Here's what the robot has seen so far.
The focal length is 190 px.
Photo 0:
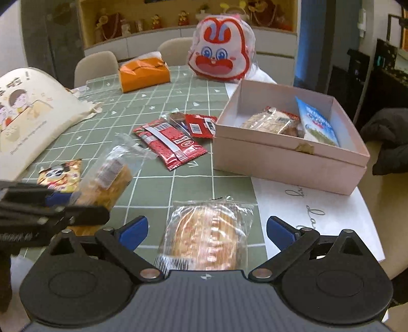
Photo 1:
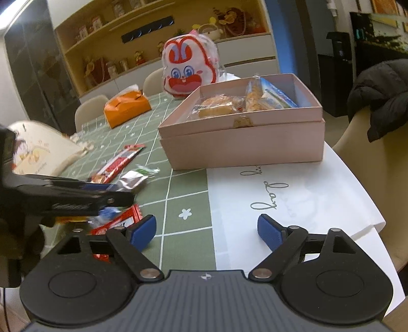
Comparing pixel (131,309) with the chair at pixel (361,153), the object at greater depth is the chair at pixel (361,153).
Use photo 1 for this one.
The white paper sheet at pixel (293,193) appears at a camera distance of 176 mm.
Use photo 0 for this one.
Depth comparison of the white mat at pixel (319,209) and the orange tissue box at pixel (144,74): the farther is the orange tissue box.
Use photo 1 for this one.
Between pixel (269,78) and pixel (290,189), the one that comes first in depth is pixel (290,189).
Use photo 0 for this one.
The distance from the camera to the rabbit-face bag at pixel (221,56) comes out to 475 mm.
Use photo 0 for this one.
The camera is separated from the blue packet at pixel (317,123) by 268 mm.
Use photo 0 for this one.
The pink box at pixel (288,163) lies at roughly 211 mm from the camera.
